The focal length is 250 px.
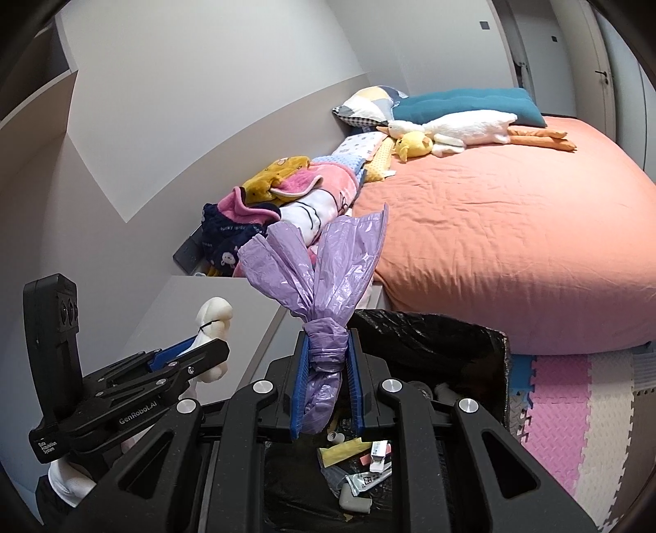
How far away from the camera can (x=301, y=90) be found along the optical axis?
114.6 centimetres

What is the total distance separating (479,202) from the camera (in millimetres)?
754

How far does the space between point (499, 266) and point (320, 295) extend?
656 mm

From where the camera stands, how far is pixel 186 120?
62.6 cm

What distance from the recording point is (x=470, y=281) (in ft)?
2.028

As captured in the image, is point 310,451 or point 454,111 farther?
point 454,111

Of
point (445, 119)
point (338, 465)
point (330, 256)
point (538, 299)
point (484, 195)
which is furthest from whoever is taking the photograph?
point (445, 119)

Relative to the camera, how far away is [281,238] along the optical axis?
138 mm

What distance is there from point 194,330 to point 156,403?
1.192ft

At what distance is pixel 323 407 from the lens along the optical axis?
0.347ft

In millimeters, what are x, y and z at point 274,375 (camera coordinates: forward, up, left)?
(88, -38, 21)

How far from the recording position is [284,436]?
0.210 ft

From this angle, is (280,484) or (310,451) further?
(310,451)

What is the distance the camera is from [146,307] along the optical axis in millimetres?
580

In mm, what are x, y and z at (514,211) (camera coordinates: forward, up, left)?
(654, 216, -619)

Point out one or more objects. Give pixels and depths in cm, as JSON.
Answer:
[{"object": "purple plastic bag", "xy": [323, 262], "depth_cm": 13.1}]

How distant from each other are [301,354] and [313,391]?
24 millimetres

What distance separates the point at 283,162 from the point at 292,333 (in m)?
0.737
